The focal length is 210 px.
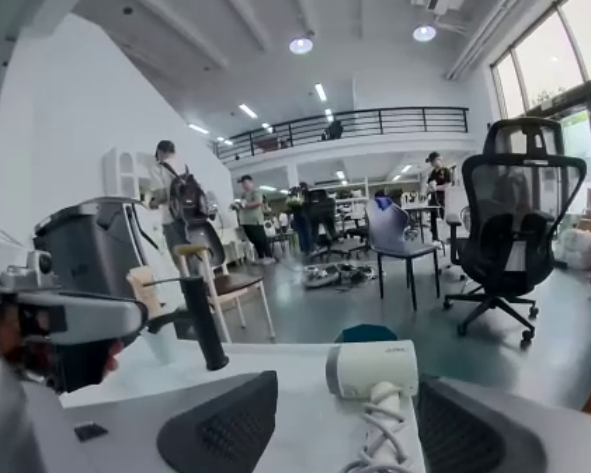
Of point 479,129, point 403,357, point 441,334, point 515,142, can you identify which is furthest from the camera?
point 479,129

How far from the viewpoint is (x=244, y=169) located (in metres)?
5.70

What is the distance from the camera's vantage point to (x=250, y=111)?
586.4 centimetres

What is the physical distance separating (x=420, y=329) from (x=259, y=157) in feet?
17.87

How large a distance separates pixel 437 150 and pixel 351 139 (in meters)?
2.35

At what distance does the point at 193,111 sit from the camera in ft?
19.52

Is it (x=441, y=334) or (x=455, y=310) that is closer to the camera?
(x=441, y=334)

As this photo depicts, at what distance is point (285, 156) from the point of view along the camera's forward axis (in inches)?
213.69

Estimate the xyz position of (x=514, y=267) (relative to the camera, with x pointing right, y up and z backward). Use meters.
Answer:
(0.950, -0.104, -0.609)

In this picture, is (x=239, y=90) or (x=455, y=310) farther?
(x=239, y=90)

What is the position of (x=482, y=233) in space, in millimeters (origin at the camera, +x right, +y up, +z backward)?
(818, 40, -711)

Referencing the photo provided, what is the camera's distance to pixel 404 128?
4880 mm

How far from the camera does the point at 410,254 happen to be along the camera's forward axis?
4.061 feet

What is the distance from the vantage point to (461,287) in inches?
55.52

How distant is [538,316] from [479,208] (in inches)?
39.58

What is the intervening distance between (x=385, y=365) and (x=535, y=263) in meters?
1.01

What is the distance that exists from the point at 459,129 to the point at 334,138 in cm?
354.7

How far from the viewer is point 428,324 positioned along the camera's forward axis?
104.5cm

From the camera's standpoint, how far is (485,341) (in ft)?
2.40

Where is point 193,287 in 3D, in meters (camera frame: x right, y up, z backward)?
(-0.183, -0.083, -0.361)

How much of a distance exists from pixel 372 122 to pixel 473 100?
2928 millimetres

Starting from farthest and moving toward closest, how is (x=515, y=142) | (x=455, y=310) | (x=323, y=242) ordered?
(x=323, y=242) > (x=455, y=310) > (x=515, y=142)

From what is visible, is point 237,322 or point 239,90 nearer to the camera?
point 237,322
